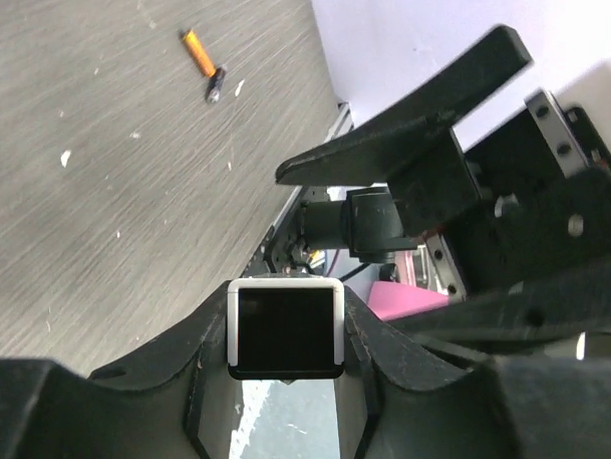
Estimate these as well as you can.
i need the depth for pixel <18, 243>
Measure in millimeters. 238 mm.
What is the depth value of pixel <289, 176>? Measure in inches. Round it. 8 in.
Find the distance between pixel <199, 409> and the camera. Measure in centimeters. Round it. 8 cm.
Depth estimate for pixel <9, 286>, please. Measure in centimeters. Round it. 23 cm.
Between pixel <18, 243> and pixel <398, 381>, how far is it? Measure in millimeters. 248 mm.
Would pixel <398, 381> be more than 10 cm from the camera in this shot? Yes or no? No.
